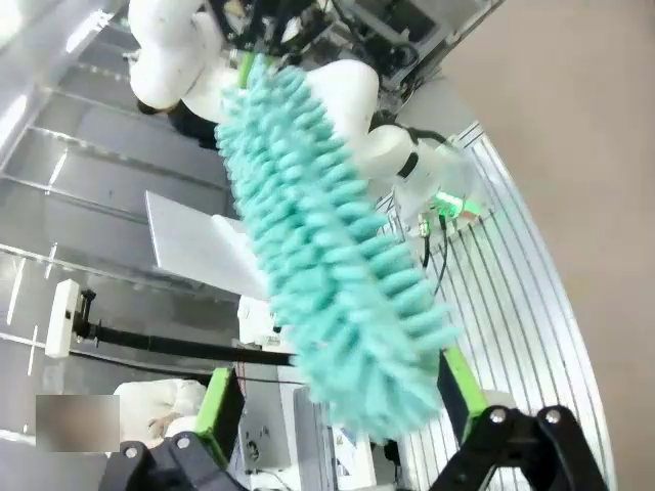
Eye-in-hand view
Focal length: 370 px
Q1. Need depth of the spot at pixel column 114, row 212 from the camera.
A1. 107.8 in

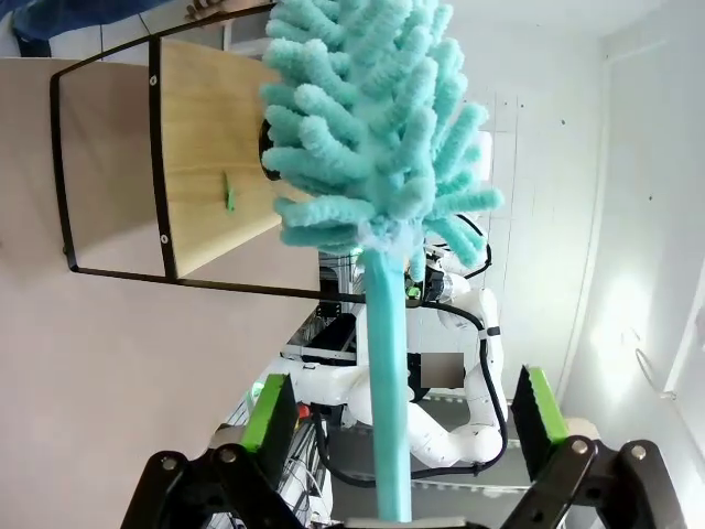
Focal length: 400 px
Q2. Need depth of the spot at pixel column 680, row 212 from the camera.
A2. 71.8 in

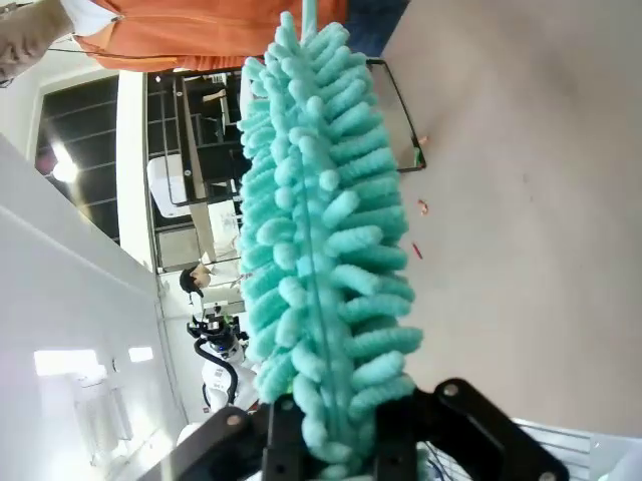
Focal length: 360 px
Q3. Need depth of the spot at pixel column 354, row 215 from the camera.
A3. 5.1 in

